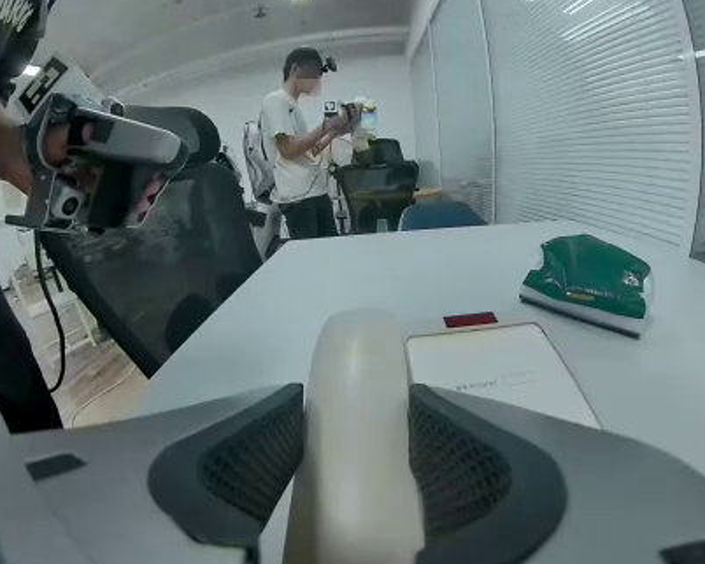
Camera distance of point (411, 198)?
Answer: 168.4 cm.
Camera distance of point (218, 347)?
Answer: 32.2 cm.
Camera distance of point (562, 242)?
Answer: 29.7 cm.
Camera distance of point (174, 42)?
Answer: 247.8 cm.
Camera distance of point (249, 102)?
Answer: 309.8 cm.
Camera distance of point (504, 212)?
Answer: 127.8 cm.
